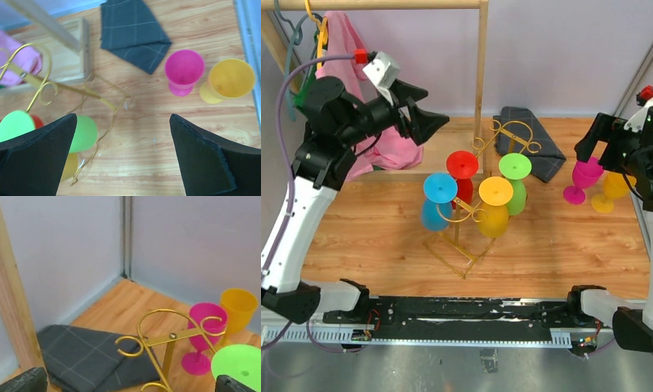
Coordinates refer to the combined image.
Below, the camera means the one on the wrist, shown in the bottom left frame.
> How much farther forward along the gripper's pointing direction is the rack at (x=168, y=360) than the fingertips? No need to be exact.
6 in.
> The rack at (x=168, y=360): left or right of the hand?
Right.
